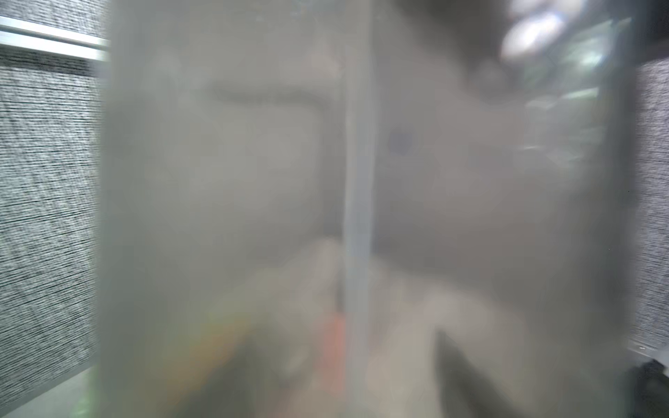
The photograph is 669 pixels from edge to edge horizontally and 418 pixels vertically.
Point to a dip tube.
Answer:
(356, 181)

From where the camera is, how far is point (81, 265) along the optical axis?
0.451 m

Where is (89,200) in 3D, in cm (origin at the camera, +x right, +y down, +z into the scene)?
(-47.0, -2.2, 43.3)

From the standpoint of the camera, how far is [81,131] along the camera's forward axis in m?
0.410

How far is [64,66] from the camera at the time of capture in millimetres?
370

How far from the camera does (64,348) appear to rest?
434 millimetres

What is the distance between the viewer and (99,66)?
358 mm

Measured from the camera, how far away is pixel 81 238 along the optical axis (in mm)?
443

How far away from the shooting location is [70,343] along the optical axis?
0.442 meters

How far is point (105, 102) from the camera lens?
1.189 feet
